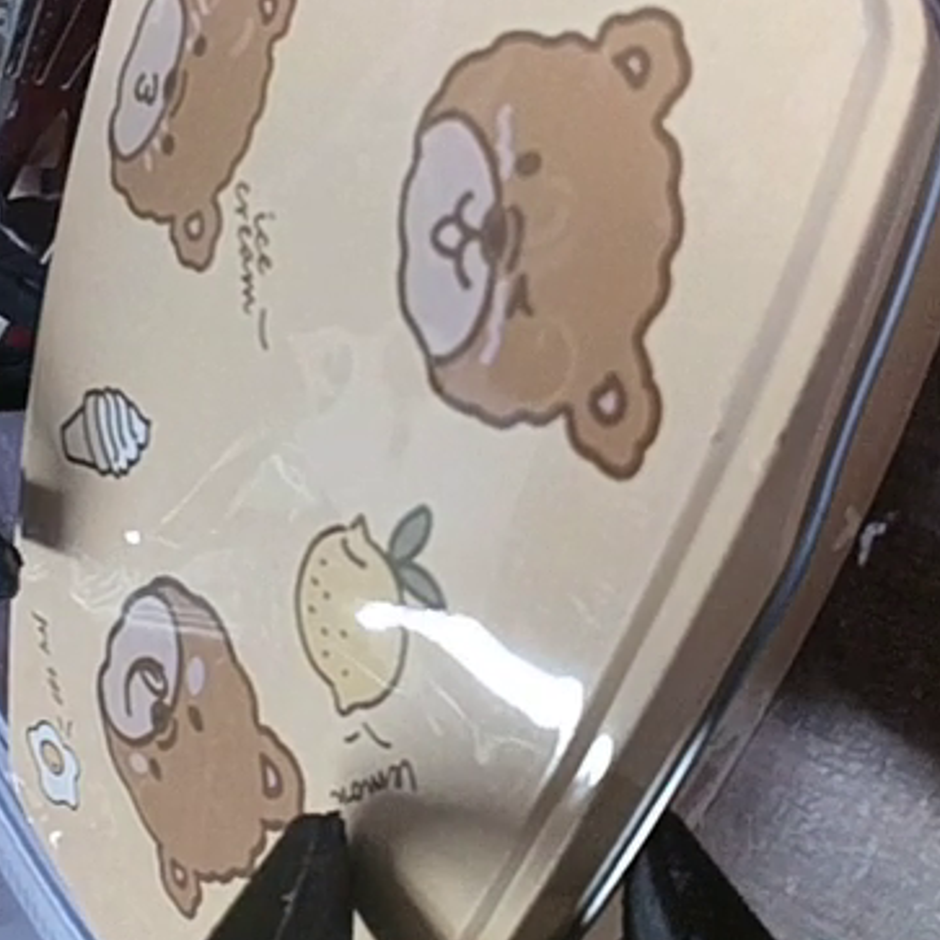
Q: How far does the lid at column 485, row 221 sit from the gripper fingertips? Measure in mm.
A: 70
